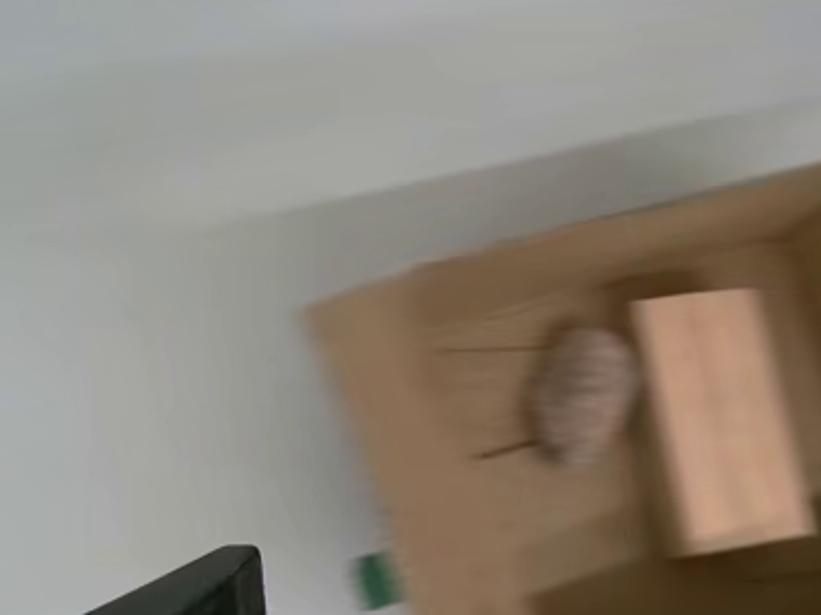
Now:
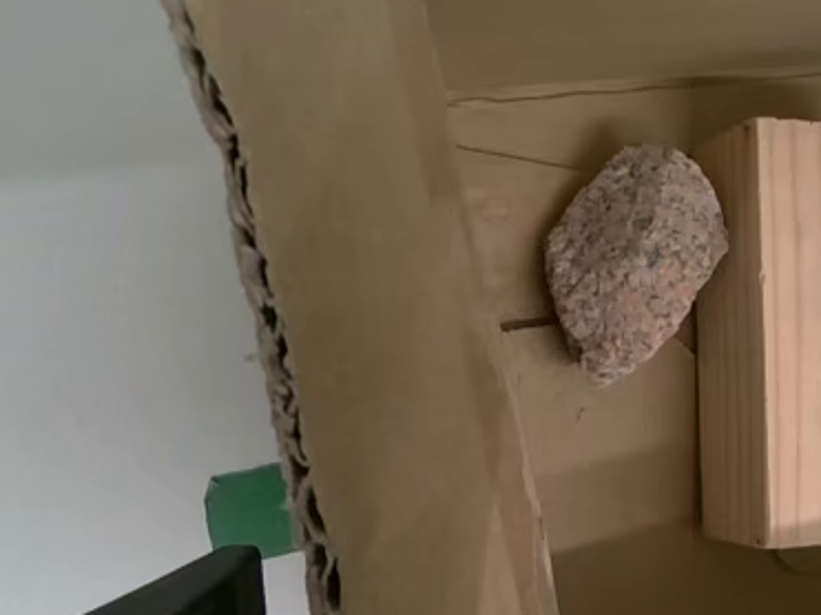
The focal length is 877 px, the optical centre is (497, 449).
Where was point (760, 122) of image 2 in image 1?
[638, 303]
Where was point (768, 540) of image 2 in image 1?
[694, 550]
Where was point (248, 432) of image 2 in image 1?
[373, 529]
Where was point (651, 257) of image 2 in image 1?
[591, 392]
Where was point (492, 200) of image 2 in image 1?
[496, 375]
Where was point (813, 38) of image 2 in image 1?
[667, 249]
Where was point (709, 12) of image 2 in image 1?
[585, 258]
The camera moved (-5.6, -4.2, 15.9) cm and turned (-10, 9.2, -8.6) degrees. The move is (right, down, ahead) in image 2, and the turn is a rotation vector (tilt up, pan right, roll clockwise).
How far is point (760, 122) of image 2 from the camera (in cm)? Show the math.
Match in image 1: (638, 303)
Lens distortion: small
Without the rotation = (638, 303) rotated by (10, -9.2, 8.6) degrees = (532, 156)
Shift in x = 532 - 760 = -228 px
Pixels from centre = 532 - 497 = 35 px
Depth = (focal length × move right - pixels from centre × move ahead) / shift = (877 × (-5.6) - 35 × 15.9) / (-228) = (-4911.2 - 556.5) / (-228) = -5467.7 / (-228) = 24.0 cm
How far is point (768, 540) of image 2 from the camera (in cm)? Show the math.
Match in image 1: (694, 550)
Lens distortion: small
Without the rotation = (694, 550) rotated by (10, -9.2, 8.6) degrees = (544, 413)
Shift in x = 544 - 768 = -224 px
Pixels from centre = 544 - 497 = 47 px
Depth = (focal length × move right - pixels from centre × move ahead) / shift = (877 × (-5.6) - 47 × 15.9) / (-224) = (-4911.2 - 747.3) / (-224) = -5658.5 / (-224) = 25.3 cm
